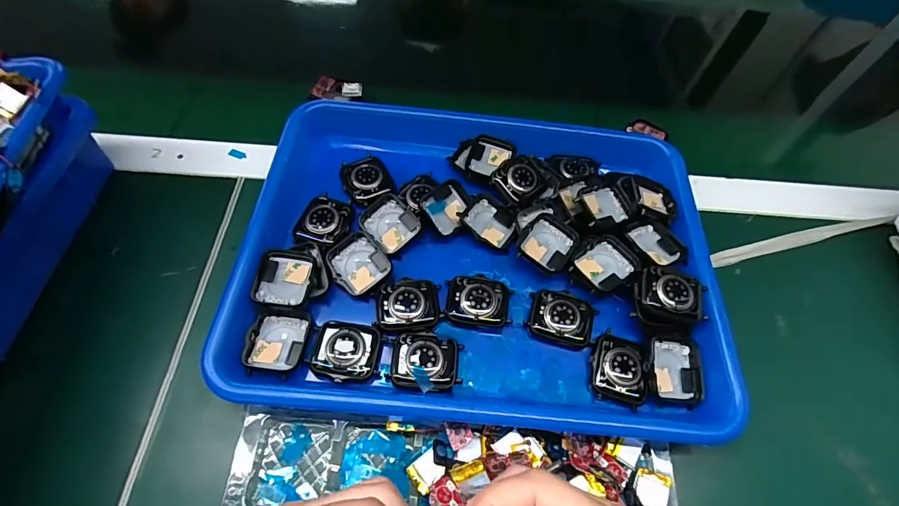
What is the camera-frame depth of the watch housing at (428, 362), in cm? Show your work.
Edge pixels: (390, 362), (457, 362)
Actual size parallel to the image plane ≈ 4.3 cm
Size in pixels = 457 - 390 = 67 px
Focal length ≈ 430 px
Depth = focal length * actual size / size in pixels = 430 * 4.3 / 67 = 27.6 cm
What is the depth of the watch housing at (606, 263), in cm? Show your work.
Edge pixels: (582, 244), (626, 283)
Actual size parallel to the image plane ≈ 4.2 cm
Size in pixels = sqrt((626 - 582)^2 + (283 - 244)^2) = 59 px
Depth = focal length * actual size / size in pixels = 430 * 4.2 / 59 = 30.6 cm
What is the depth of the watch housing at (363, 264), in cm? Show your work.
Edge pixels: (335, 282), (379, 248)
Actual size parallel to the image plane ≈ 4.1 cm
Size in pixels = sqrt((379 - 335)^2 + (282 - 248)^2) = 56 px
Depth = focal length * actual size / size in pixels = 430 * 4.1 / 56 = 31.5 cm
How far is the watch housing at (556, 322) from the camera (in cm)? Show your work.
Edge pixels: (529, 313), (592, 326)
Actual size parallel to the image plane ≈ 4.4 cm
Size in pixels = sqrt((592 - 529)^2 + (326 - 313)^2) = 64 px
Depth = focal length * actual size / size in pixels = 430 * 4.4 / 64 = 29.6 cm
